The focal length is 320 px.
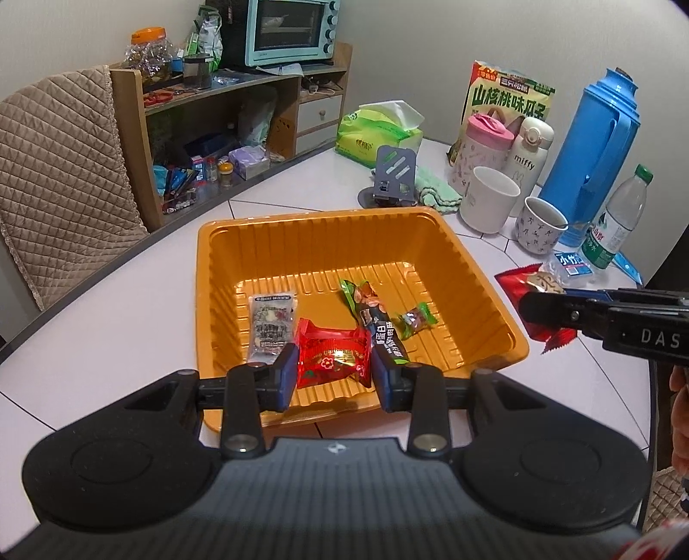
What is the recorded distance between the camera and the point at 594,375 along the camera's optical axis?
30.9 centimetres

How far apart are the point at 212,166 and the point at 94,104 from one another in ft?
1.56

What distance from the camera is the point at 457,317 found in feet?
1.08

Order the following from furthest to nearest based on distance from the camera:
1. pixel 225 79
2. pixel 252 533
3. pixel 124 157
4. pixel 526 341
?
pixel 225 79 > pixel 124 157 > pixel 526 341 > pixel 252 533

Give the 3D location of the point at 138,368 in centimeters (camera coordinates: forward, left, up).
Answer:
(25.7, 19.0, -9.2)

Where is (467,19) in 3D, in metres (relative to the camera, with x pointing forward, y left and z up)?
(0.787, -0.454, 0.878)

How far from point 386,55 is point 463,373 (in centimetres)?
124.2

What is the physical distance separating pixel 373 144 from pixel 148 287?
1.432 feet

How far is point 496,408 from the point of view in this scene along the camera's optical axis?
69 mm

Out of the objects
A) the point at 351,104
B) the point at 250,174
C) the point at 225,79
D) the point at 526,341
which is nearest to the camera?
the point at 526,341

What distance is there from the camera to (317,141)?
125.7 centimetres

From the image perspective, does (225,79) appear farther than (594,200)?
Yes

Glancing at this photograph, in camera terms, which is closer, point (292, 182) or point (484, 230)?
point (484, 230)

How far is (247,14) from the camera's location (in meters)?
0.73

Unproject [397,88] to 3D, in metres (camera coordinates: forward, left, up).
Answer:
(1.115, -0.244, 0.730)

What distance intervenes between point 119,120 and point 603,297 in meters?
1.01

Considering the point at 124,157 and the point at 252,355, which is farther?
the point at 124,157

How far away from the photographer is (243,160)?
103.3 cm

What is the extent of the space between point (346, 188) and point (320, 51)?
92.5 centimetres

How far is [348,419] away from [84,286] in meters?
0.34

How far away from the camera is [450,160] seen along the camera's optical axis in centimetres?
65.5

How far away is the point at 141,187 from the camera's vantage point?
2.575ft

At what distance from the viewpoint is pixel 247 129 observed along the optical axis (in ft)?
3.73
